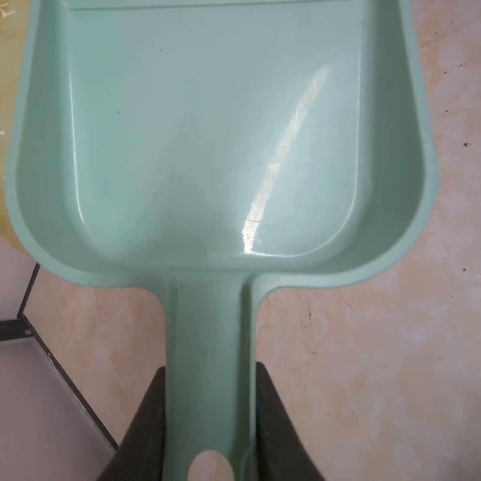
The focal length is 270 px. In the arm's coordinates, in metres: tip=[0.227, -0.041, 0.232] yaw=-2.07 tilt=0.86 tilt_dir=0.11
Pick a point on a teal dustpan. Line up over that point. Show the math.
Teal dustpan: pixel (221, 159)
Going straight down, the gripper lands at: (322, 320)
Offset right in the image ≈ 0.006 m (as if seen from straight overhead; perspective puts the point's pixel left of the landing spot)
Offset up in the image ≈ 0.081 m
Image right, in the arm's axes = (cos(yaw), sin(yaw)) = (cos(-2.07), sin(-2.07)) = (-0.479, -0.878)
Image up, in the arm's axes = (-sin(yaw), cos(yaw)) = (0.878, -0.479)
Move = offset right × image right + offset up × image up = 0.006 × (-0.479, -0.878) + 0.081 × (0.878, -0.479) = (0.068, -0.044) m
New position = tip + move = (0.227, -0.041) + (0.068, -0.044) = (0.295, -0.085) m
Distance to move = √(0.068² + (-0.044)²) = 0.081 m
Lined up before the move (within 0.02 m)? 0.081 ≥ 0.02, so no
